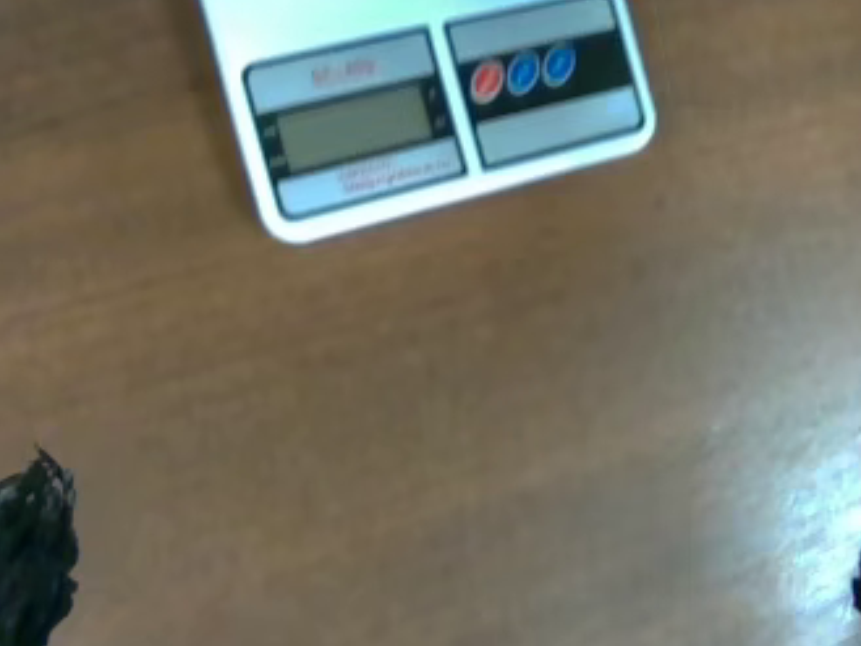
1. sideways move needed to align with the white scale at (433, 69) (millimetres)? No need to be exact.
left: 18 mm
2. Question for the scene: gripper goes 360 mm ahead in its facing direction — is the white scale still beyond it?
nope
